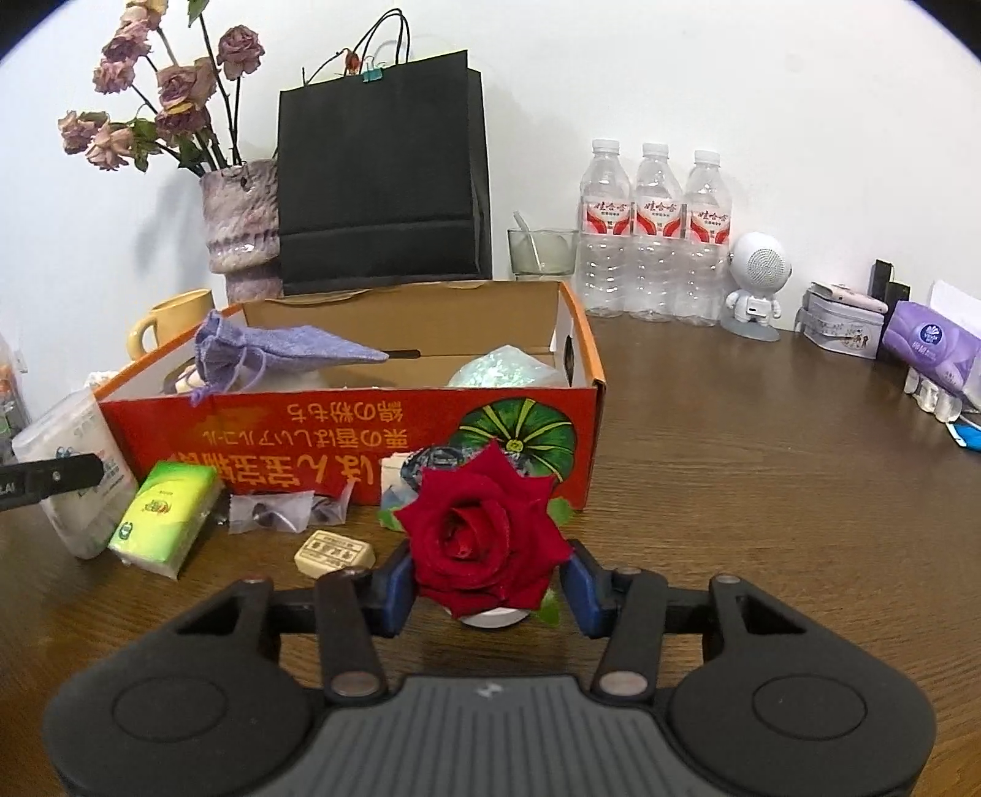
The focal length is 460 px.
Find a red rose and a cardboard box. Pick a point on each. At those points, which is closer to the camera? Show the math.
Red rose: at (485, 543), depth ≈ 12.7 cm
Cardboard box: at (314, 438), depth ≈ 21.4 cm
Comparison: 12.7 < 21.4
Closer to the camera: red rose
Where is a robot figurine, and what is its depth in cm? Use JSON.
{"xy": [761, 266], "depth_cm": 44.8}
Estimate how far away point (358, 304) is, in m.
0.404
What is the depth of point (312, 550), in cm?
19.3
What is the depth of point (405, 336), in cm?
41.7
